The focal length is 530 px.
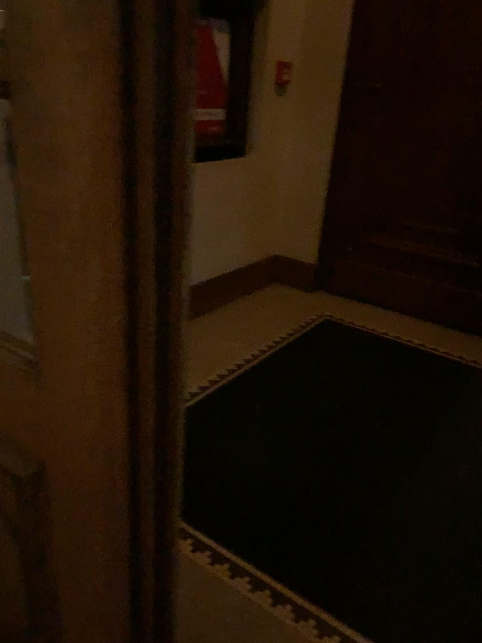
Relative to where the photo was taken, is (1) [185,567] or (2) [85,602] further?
(1) [185,567]

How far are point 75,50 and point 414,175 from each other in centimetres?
334

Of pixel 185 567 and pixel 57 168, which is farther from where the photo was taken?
pixel 185 567

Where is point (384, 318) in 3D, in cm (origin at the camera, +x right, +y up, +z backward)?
(100, -3, -368)

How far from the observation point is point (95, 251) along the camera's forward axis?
0.55 meters

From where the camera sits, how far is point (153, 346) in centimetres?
58

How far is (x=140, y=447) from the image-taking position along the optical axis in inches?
24.5

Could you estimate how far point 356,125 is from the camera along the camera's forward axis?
11.8 ft

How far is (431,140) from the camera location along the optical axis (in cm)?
337

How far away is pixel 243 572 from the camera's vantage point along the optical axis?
167 centimetres

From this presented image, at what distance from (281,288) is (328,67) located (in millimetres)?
1561

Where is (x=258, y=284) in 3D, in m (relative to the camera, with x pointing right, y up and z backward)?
(0.14, 0.23, -4.02)

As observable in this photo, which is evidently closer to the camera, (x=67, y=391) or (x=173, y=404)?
(x=173, y=404)

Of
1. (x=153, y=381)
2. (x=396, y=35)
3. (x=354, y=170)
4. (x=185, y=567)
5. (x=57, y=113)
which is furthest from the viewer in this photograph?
(x=354, y=170)

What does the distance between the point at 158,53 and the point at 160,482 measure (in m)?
0.47

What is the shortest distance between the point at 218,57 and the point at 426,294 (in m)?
2.03

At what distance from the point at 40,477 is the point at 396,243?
3285 millimetres

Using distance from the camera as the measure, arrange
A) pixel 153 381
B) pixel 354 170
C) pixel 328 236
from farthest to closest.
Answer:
pixel 328 236, pixel 354 170, pixel 153 381

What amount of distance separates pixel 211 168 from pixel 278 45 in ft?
3.27

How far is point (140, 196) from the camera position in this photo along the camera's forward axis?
50cm

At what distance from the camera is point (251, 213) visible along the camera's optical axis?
148 inches

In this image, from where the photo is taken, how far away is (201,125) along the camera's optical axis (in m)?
3.17

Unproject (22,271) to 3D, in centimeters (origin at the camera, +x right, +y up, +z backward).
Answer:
(-96, 19, -233)
